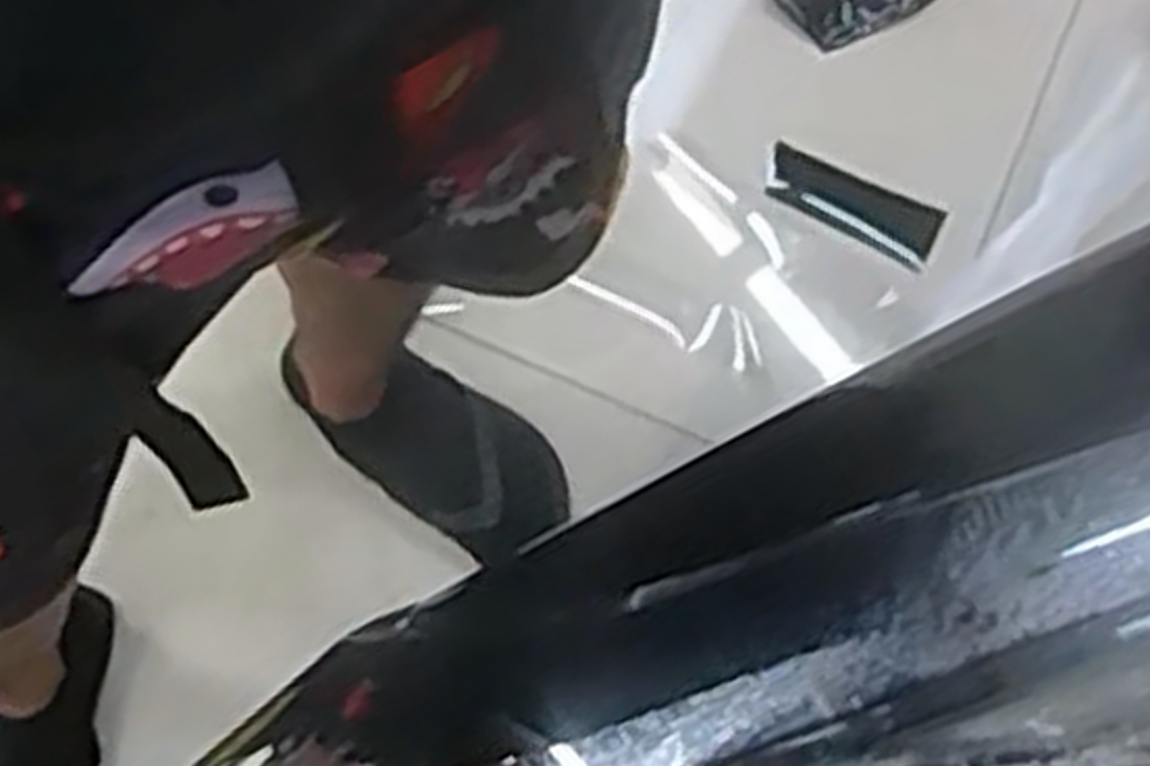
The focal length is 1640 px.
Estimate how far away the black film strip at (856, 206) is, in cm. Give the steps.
Endpoints: (769, 171), (936, 242)
True size ≈ 16.1 cm
Size in pixels = √((936 − 769)² + (242 − 171)²) = 181 px
Depth = focal length × true size / size in pixels = 1640 × 16.1 / 181 = 145.9 cm
